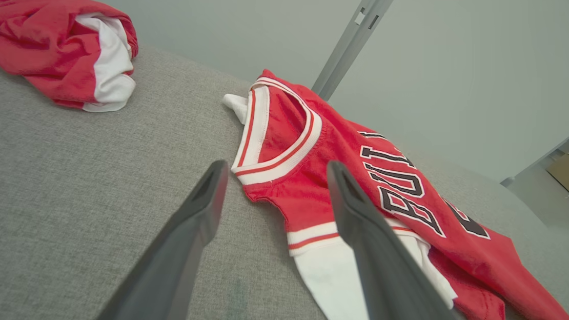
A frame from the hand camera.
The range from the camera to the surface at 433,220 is two hundred twenty-six millimetres.
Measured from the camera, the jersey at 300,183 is two hundred fifteen millimetres away.
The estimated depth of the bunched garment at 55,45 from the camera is one hundred seventy-one millimetres.
